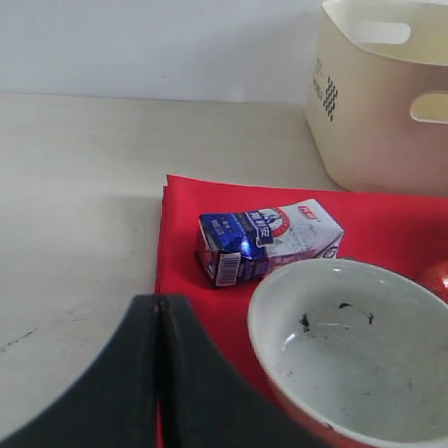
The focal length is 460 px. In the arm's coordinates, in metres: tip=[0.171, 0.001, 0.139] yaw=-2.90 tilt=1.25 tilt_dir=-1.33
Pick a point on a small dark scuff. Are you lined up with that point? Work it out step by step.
Small dark scuff: at (20, 339)
Spot straight below the gripper: below the picture
Gap right in the picture ≈ -0.095 m
Gap up in the picture ≈ 0.119 m
Picture right, in the arm's axes = (cos(yaw), sin(yaw)) = (cos(-2.90), sin(-2.90)) = (-0.971, -0.239)
Picture up, in the arm's axes = (-sin(yaw), cos(yaw)) = (0.239, -0.971)
Move = gap right * picture right + gap up * picture up = -0.095 * (-0.971, -0.239) + 0.119 * (0.239, -0.971) = (0.121, -0.093) m
Goal = tip + move = (0.171, 0.001) + (0.121, -0.093) = (0.292, -0.092) m
Distance to move = sqrt(0.121^2 + (-0.093)^2) = 0.153 m
Lined up (within 0.02 m)? 0.153 >= 0.02, so no
